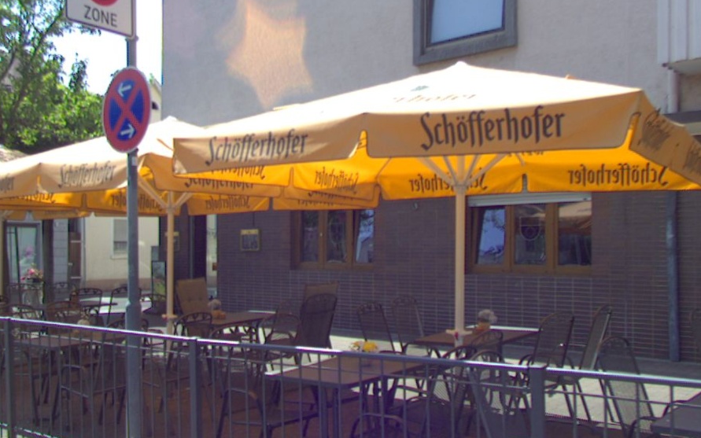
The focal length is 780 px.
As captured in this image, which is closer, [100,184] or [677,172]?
[100,184]

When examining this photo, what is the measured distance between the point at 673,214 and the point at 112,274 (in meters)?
22.2

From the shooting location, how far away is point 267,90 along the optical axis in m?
14.9

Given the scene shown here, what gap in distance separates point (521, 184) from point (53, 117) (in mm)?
8325

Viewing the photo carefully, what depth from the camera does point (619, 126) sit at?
156 inches

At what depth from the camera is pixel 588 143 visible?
13.4ft

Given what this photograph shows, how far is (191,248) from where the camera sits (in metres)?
16.4

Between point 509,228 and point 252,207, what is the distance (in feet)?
14.3

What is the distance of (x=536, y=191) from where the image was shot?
711 cm

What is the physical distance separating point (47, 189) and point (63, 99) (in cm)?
788

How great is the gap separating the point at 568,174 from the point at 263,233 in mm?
8620

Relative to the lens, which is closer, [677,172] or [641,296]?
[677,172]

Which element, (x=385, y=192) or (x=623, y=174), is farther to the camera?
(x=385, y=192)

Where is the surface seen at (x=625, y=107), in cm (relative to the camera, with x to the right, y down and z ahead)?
(130, -52, 394)

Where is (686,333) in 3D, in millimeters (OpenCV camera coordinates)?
(4026, 1351, 9948)

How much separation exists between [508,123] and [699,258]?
6.75 m

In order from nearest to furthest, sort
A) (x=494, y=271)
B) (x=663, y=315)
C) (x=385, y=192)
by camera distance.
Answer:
(x=385, y=192) < (x=663, y=315) < (x=494, y=271)

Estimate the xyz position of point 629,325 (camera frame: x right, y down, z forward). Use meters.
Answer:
(3.54, 1.34, 10.46)

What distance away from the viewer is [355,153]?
15.0 ft

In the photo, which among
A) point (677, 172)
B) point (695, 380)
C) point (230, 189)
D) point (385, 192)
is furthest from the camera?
point (695, 380)

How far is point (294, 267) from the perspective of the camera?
47.5 ft

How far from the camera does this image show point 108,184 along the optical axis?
18.9 ft

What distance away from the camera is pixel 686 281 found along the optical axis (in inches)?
394
